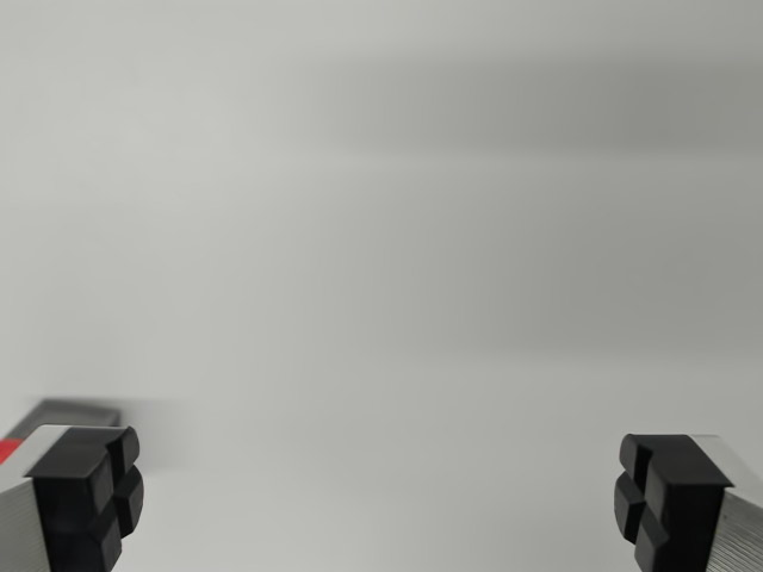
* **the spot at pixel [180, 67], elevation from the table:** 0.0 cm
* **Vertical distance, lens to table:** 38.0 cm
